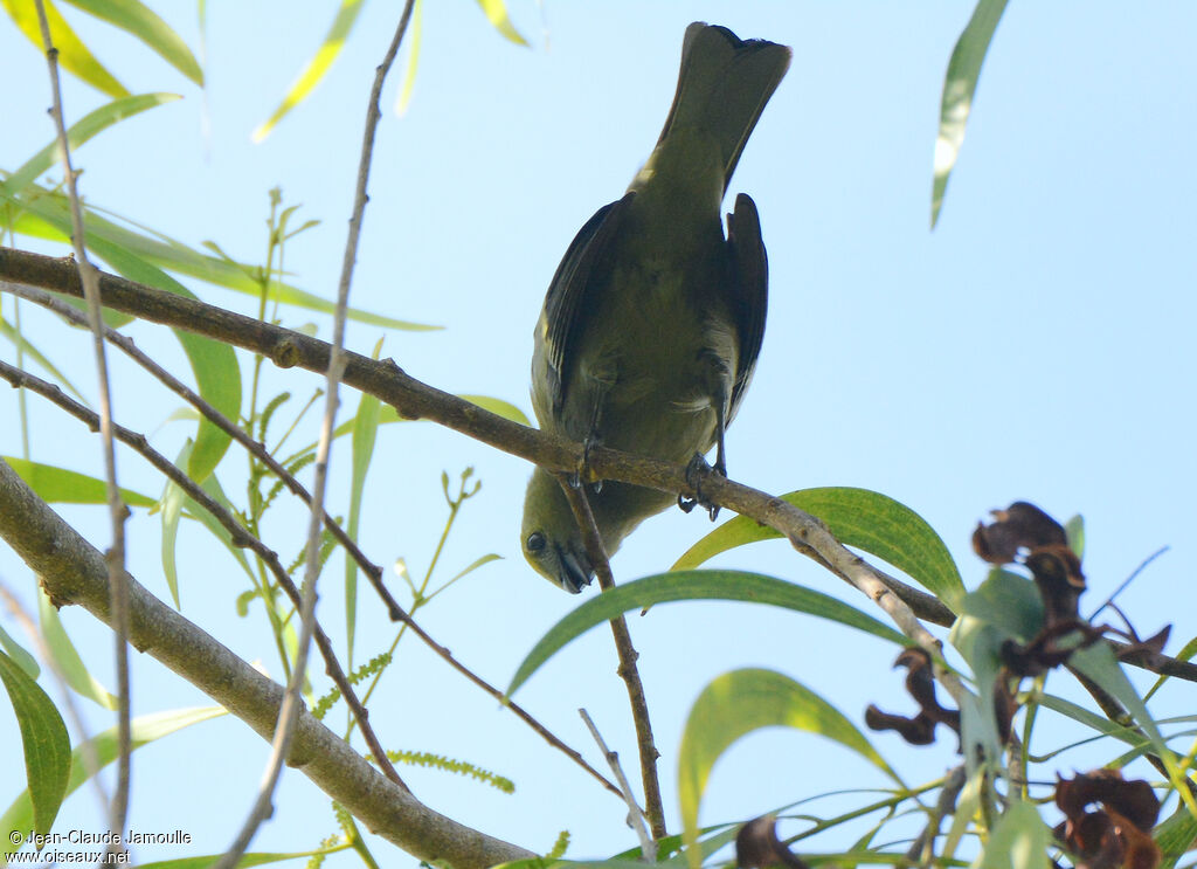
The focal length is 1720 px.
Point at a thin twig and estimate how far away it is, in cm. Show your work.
Pixel: (625, 657)
Edge pixels: (564, 474), (664, 833)
Span in the image = sqrt((664 - 564)**2 + (833 - 474)**2) = 373 px
Actual span ~ 9.5 cm
Depth = focal length * actual span / span in the image = 1720 * 9.5 / 373 = 43.8 cm
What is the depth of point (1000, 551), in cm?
30.9
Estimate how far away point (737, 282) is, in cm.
60.3
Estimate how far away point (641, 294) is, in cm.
59.7
